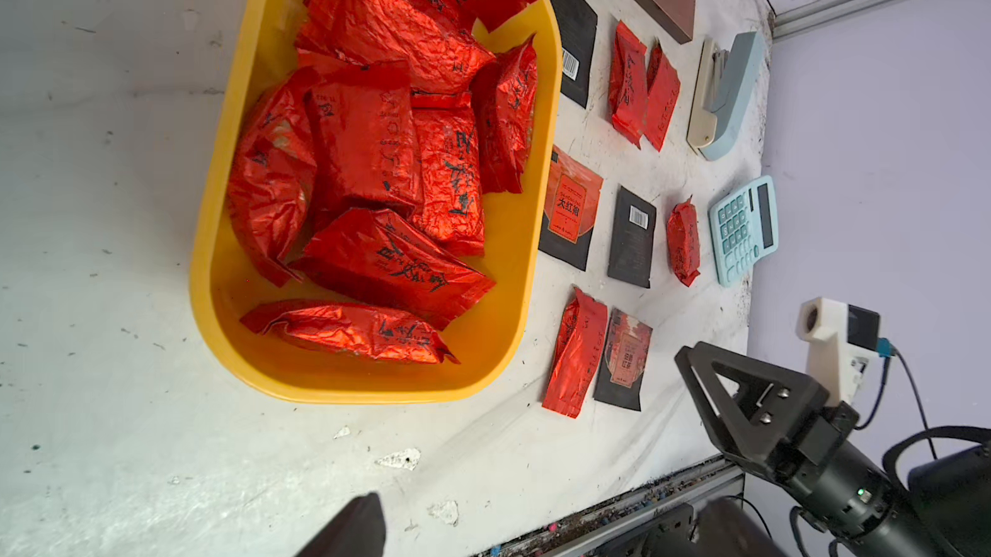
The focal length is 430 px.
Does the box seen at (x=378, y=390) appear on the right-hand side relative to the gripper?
no
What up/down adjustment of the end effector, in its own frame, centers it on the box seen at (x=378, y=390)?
4.5cm down
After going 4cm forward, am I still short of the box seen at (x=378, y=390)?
yes
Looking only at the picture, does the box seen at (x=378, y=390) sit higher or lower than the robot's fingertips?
higher
